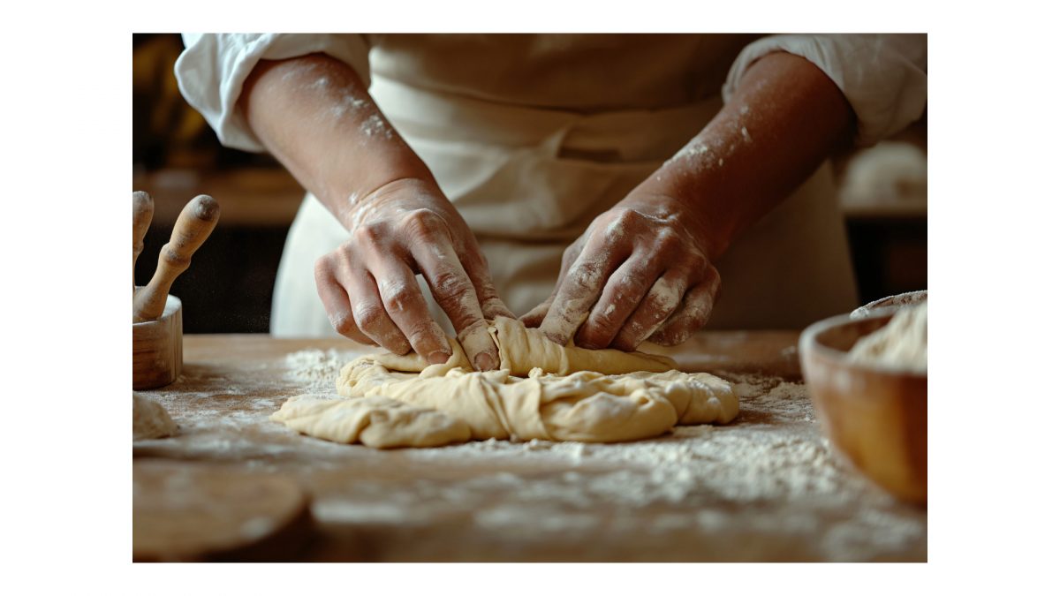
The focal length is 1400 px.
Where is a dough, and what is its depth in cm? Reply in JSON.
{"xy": [511, 398], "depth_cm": 94.9}
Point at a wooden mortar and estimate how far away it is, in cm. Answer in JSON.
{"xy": [158, 348], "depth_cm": 110.5}
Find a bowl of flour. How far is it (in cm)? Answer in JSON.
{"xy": [874, 394], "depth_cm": 79.1}
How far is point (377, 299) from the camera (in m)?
1.051
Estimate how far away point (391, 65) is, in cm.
133.6
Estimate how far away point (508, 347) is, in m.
1.028
